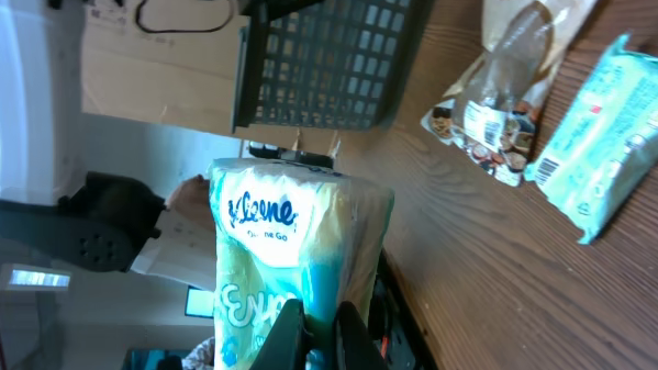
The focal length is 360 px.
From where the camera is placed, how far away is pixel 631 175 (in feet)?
0.750

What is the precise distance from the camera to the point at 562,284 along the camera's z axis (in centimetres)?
27.9

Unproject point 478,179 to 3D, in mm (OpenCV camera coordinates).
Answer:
(166, -6, 395)

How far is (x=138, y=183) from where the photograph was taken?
39.7cm

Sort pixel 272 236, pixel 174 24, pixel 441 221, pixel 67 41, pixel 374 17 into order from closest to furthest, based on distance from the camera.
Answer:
1. pixel 272 236
2. pixel 67 41
3. pixel 441 221
4. pixel 374 17
5. pixel 174 24

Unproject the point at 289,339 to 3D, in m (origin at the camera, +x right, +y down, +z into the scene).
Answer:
(-0.008, 0.031, 0.071)

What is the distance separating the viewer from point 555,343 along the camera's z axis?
0.276 meters

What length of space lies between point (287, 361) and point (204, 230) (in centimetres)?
35.8

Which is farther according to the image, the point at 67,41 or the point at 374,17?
the point at 374,17

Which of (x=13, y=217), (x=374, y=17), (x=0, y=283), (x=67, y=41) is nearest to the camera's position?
(x=67, y=41)

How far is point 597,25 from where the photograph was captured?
11.12 inches

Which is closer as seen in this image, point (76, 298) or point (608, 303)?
point (608, 303)

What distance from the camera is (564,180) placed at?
0.267 metres

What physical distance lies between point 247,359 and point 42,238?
0.328 meters

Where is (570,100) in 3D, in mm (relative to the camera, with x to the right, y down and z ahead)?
(202, -71, 295)

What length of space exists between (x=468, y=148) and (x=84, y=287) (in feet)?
18.061

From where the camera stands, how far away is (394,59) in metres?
0.581

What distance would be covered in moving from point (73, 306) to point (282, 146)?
513.4 centimetres

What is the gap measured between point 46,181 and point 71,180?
2.1 cm

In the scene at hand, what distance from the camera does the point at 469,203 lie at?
404 millimetres

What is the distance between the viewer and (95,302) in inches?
183.61

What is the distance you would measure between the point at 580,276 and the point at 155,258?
1.263ft

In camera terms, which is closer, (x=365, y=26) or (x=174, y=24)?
(x=365, y=26)
